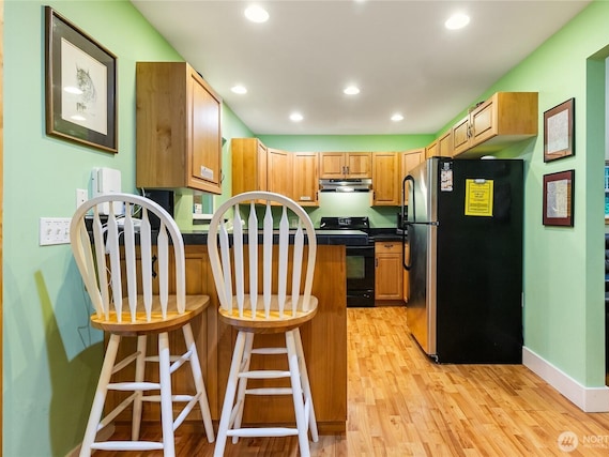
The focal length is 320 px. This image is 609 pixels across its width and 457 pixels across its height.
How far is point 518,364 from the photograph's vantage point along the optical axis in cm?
247

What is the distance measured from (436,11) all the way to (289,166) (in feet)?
9.35

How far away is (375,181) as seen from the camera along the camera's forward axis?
4.54 m

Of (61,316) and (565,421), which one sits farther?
(565,421)

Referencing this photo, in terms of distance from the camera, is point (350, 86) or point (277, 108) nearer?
point (350, 86)

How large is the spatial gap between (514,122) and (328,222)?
288 centimetres

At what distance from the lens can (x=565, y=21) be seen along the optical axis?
1971 millimetres

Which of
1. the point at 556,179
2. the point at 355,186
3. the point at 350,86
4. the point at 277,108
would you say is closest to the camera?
the point at 556,179

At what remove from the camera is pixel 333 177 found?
4.53 metres

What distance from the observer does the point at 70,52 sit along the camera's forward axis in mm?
1463

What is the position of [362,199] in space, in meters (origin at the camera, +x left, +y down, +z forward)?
(-0.90, -0.45, 4.92)

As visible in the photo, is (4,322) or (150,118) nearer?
(4,322)

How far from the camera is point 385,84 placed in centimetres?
293

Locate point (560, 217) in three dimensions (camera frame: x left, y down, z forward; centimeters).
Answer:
(-168, -7, 206)

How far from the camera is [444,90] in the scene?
3085 mm

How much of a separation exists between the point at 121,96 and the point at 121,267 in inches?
38.3

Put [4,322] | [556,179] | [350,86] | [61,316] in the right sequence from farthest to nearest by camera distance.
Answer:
[350,86] → [556,179] → [61,316] → [4,322]

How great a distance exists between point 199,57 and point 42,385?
2.33 metres

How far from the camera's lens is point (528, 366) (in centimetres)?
241

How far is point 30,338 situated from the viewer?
4.19ft

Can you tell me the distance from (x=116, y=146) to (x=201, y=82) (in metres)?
0.72

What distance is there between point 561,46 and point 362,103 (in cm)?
175

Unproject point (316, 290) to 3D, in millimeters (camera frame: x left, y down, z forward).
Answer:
(-61, 308, 1595)
